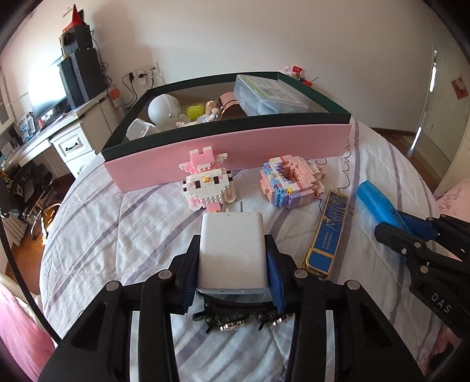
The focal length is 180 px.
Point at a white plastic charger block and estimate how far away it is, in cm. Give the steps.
Location: (232, 249)
Edges: (199, 253), (265, 252)
Apparent span = √((265 − 199)² + (253 − 252)²) = 66 px
Physical span ≈ 3.8 cm
Distance = focal length × physical span ÷ apparent span = 180 × 3.8 ÷ 66 = 10.4 cm
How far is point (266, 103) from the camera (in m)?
0.15
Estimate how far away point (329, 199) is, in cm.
14.0
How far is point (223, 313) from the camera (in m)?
0.09
